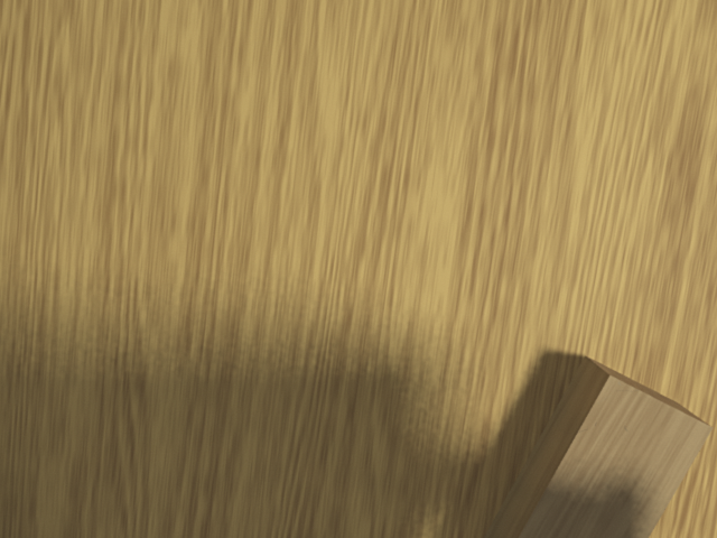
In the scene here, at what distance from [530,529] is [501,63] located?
10.8 cm

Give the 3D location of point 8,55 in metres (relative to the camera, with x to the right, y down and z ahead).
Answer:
(-0.082, -0.050, 0.158)

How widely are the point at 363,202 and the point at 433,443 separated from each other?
0.06 m

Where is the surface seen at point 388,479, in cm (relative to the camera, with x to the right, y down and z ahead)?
(0.8, 5.3, 16.7)

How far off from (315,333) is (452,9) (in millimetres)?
84

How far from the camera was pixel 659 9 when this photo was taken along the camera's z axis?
0.497 feet

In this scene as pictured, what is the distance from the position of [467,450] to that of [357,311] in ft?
0.15

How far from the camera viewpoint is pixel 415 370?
16.3 cm

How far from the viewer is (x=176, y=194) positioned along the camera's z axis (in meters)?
0.16

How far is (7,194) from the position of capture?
162 mm

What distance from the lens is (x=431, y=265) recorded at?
16.0cm

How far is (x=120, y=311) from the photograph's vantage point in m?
0.16

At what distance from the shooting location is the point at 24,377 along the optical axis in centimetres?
16.7

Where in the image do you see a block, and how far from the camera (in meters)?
(602, 462), 0.146 meters

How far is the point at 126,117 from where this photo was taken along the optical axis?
15.9 centimetres
